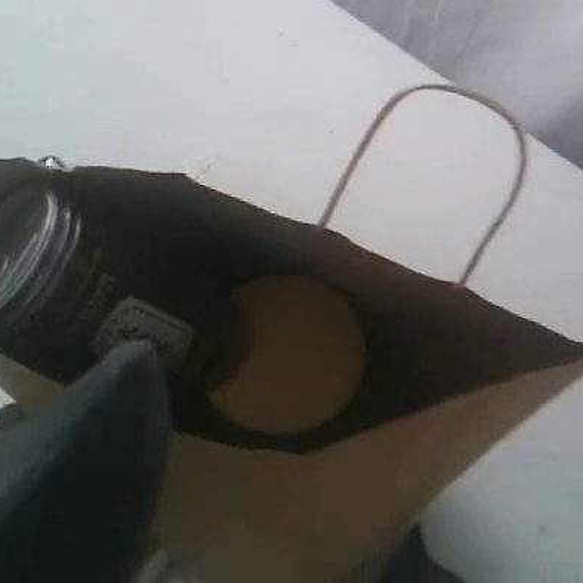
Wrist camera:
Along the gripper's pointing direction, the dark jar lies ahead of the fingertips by 17.0 centimetres.
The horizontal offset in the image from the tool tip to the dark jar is 12.9 centimetres to the left.
